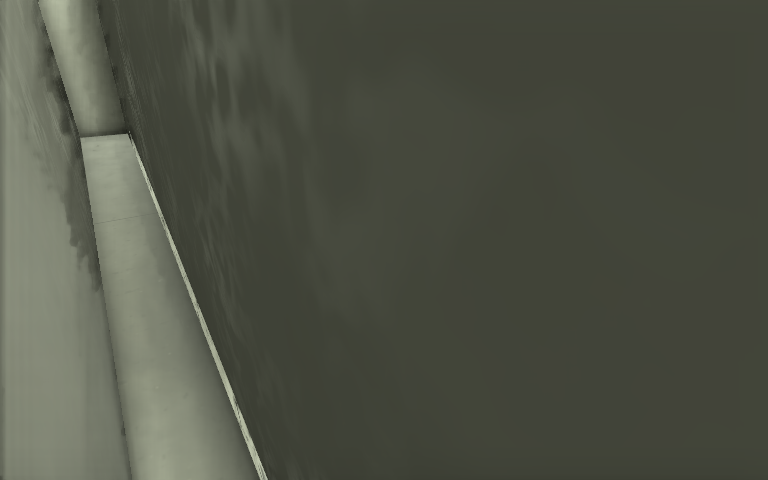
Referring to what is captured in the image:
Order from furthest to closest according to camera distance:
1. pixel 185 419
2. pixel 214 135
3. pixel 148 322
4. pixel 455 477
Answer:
pixel 148 322, pixel 185 419, pixel 214 135, pixel 455 477

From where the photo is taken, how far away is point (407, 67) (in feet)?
0.24

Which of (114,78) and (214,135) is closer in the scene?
(214,135)

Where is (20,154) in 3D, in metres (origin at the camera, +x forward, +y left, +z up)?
(0.288, 0.253, 0.060)

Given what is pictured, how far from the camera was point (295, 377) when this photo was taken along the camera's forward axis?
0.628ft

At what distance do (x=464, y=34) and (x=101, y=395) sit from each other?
16.07 inches

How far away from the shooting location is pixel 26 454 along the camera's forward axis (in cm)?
15.6

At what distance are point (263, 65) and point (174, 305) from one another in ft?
1.73

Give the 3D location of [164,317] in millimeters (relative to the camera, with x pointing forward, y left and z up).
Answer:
(552, 293, -103)

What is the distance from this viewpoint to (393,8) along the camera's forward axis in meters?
0.07

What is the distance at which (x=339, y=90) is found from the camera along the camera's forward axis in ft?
0.31

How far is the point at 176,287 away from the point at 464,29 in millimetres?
633

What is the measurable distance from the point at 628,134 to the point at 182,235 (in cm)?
50.5

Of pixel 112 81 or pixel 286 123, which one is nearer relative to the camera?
pixel 286 123

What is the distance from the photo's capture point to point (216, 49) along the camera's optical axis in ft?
0.57

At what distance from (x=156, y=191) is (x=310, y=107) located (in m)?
0.66

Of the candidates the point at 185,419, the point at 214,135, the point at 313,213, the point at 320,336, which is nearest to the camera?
the point at 313,213

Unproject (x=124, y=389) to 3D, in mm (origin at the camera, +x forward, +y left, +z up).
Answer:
(458, 288, -166)

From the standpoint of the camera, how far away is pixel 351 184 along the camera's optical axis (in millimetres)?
101

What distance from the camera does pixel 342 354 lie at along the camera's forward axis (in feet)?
0.44

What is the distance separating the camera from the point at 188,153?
0.30m

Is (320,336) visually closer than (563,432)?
No

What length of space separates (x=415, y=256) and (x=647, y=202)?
0.05 meters
